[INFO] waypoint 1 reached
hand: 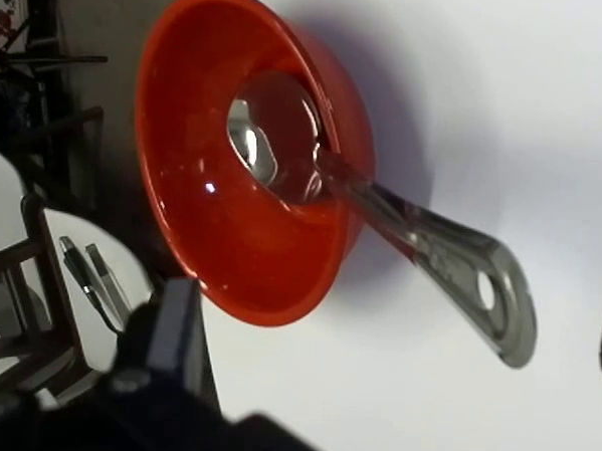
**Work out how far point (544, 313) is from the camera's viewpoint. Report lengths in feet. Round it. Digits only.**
1

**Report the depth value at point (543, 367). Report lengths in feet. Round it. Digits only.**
1

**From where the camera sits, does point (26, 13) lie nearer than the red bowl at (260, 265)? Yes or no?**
no

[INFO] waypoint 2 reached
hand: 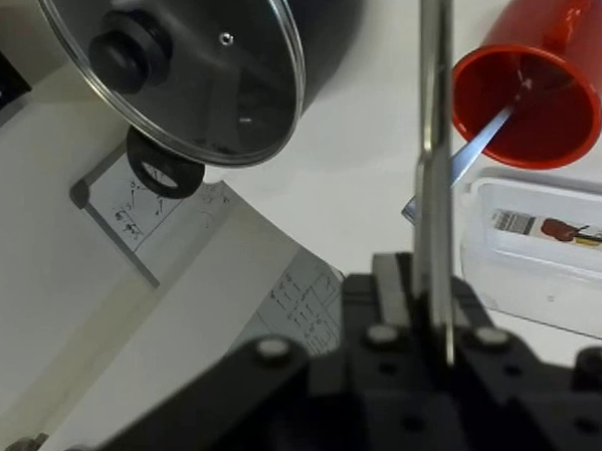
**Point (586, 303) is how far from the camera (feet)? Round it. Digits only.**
2

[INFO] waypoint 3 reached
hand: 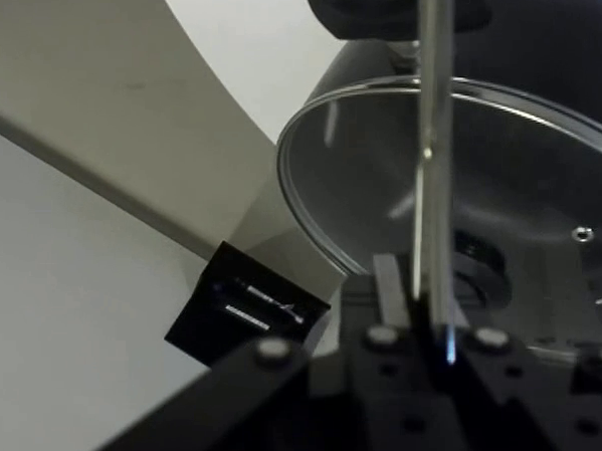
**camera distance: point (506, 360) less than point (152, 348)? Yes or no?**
yes

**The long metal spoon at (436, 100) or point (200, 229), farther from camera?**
point (200, 229)

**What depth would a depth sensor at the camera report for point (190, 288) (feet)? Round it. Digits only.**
4

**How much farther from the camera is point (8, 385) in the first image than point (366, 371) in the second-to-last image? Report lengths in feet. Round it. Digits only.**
5

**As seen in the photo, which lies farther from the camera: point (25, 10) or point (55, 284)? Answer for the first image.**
point (25, 10)

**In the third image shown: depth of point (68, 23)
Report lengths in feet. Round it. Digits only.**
5

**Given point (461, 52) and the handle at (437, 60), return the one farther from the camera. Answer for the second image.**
point (461, 52)

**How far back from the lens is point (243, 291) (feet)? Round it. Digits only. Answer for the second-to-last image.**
5

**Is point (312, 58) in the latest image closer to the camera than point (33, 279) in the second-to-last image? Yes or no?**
yes

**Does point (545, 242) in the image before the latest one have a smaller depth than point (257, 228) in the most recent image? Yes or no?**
yes

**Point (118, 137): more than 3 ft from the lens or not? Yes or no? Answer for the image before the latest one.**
yes

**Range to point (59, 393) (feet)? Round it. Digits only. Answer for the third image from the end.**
5

